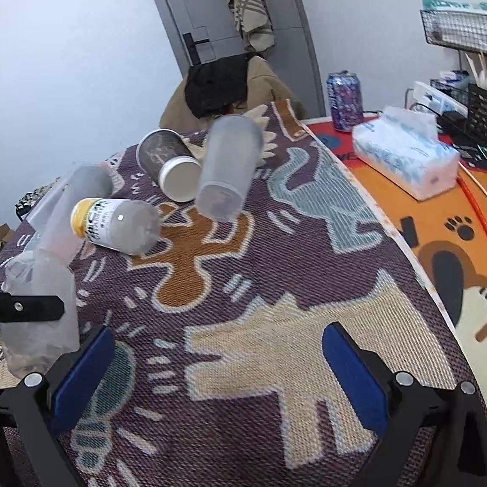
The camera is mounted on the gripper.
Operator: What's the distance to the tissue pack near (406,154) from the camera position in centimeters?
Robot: 23.2 centimeters.
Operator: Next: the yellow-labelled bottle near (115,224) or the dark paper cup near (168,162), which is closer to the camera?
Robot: The yellow-labelled bottle.
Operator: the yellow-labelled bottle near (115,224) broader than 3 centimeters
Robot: Yes.
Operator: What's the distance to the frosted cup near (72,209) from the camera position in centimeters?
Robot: 34.8 centimeters.
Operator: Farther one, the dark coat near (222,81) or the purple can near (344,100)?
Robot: The dark coat.
